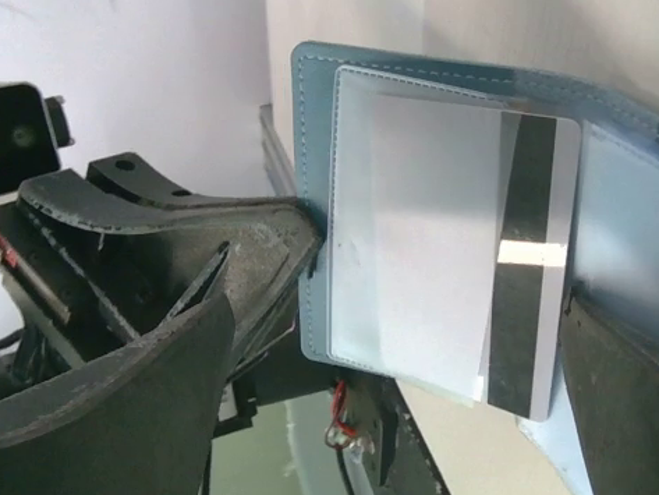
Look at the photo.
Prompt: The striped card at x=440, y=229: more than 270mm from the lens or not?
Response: no

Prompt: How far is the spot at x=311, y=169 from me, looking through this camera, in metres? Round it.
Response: around 0.17m

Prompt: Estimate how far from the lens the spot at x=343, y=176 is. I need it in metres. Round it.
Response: around 0.17m

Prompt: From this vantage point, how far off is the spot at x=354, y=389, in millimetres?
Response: around 388mm

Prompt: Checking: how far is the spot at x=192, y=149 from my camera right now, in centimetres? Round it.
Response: around 66cm

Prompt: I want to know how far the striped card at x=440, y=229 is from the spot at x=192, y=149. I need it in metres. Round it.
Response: around 0.54m

